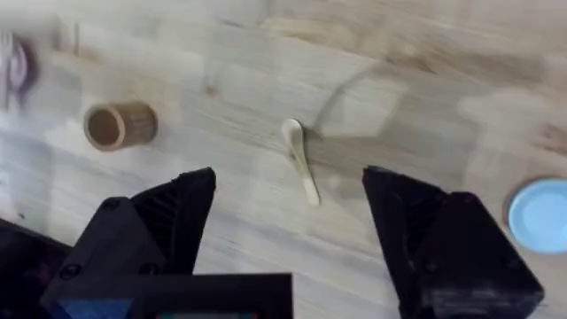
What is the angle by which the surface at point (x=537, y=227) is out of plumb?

89 deg

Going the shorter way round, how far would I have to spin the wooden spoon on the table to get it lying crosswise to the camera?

74 deg

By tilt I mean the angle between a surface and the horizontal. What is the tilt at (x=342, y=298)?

0 deg

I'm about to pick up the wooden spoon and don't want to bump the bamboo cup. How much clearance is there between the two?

6.7 in

